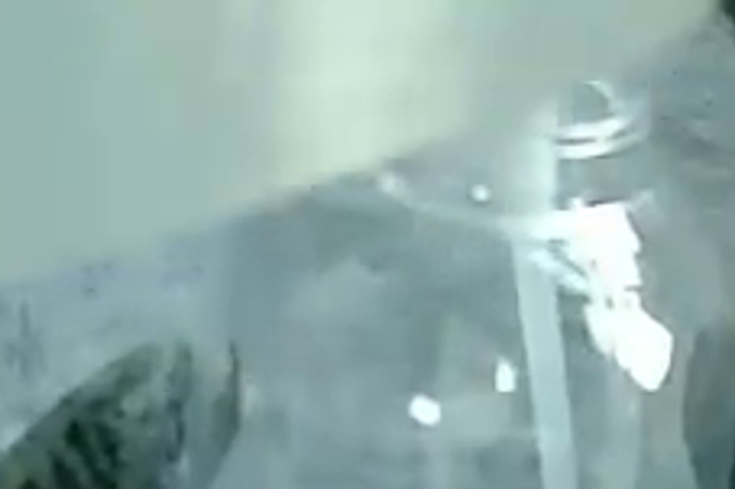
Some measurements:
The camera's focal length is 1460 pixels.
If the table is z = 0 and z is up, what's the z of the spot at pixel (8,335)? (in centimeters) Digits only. 0.0
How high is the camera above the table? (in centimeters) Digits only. 22.6
